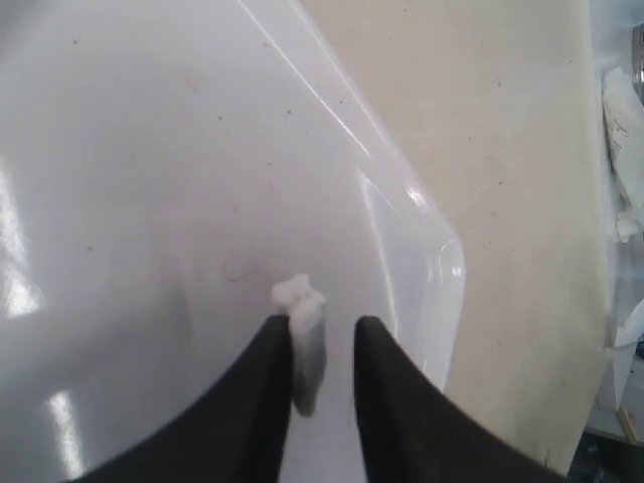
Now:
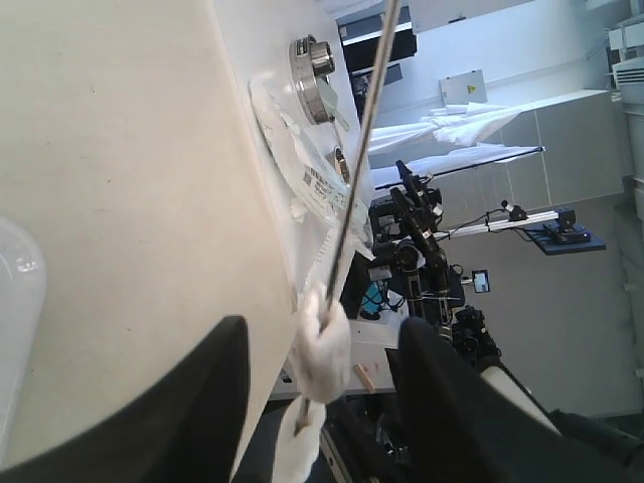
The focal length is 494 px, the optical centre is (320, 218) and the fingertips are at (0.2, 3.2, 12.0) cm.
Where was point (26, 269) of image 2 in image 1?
[455, 272]
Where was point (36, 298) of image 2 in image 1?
[457, 301]
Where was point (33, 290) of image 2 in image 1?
[455, 294]
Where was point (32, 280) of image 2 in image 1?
[456, 285]
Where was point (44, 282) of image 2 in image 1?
[463, 287]
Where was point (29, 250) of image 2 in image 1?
[459, 257]
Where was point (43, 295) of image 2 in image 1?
[461, 298]
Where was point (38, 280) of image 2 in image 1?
[460, 285]
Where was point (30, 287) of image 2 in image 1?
[454, 291]
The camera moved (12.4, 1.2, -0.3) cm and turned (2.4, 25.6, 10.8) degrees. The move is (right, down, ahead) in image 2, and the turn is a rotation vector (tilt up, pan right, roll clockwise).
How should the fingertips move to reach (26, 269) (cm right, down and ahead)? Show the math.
Match in image 1: (455, 272)
Lens distortion: small
Corrected for the turn = (455, 272) rotated by (-2.4, -25.6, -10.8) degrees = (241, 287)
Disparity in x = 241 - 26 = 215 px
Pixels from centre = 241 - 320 = -79 px
Depth = (focal length * move right - pixels from centre * move ahead) / disparity = (494 * 12.4 - (-79) * (-0.3)) / 215 = (6125.6 - 23.7) / 215 = 6101.9 / 215 = 28.4 cm
Right of the camera: about -16.7 cm
Down from the camera: about 2.9 cm
From the fingertips = (right, down, depth) - fingertips = (-16.7, 2.9, 28.4) - (0.2, 3.2, 12.0) = (-16.9, -0.3, 16.4) cm
Is that point where the fingertips would close? no
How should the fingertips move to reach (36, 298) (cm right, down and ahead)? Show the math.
Match in image 1: (457, 301)
Lens distortion: small
Corrected for the turn = (457, 301) rotated by (-2.4, -25.6, -10.8) degrees = (248, 314)
Disparity in x = 248 - 36 = 212 px
Pixels from centre = 248 - 320 = -72 px
Depth = (focal length * move right - pixels from centre * move ahead) / disparity = (494 * 12.4 - (-72) * (-0.3)) / 212 = (6125.6 - 21.6) / 212 = 6104 / 212 = 28.8 cm
Right of the camera: about -16.4 cm
Down from the camera: about 4.6 cm
From the fingertips = (right, down, depth) - fingertips = (-16.4, 4.6, 28.8) - (0.2, 3.2, 12.0) = (-16.6, 1.4, 16.8) cm
Is that point where the fingertips would close? no
